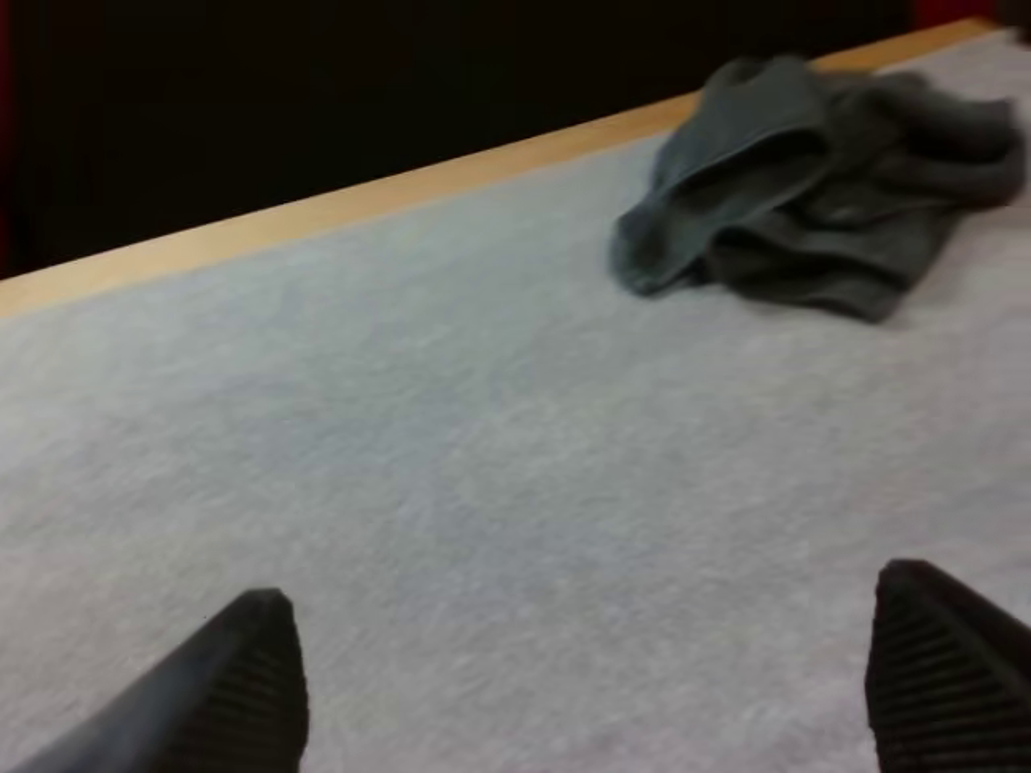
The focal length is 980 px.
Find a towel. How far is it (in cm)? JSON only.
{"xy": [820, 177], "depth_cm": 57.3}
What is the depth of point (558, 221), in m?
0.651
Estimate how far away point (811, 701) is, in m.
0.377
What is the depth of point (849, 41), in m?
0.889
